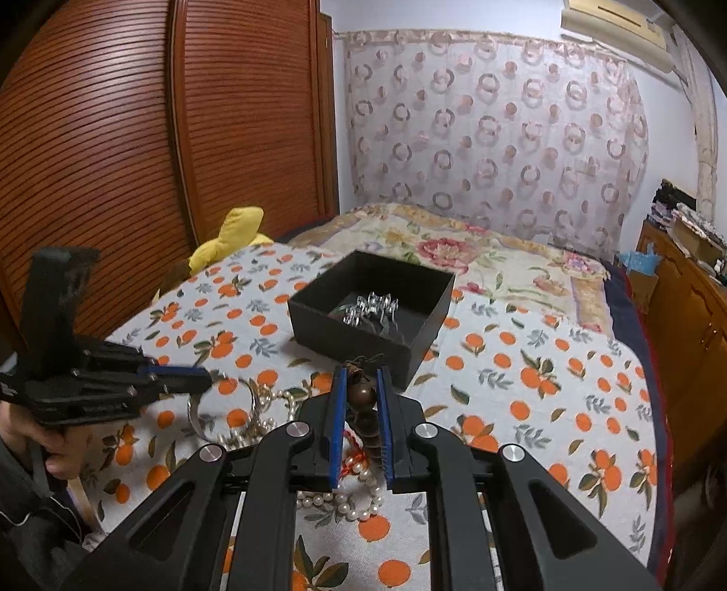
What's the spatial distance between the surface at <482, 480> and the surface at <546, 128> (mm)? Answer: 2128
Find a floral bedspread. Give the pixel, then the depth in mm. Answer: <454, 243>, 1207 millimeters
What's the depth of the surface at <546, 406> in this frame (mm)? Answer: 211
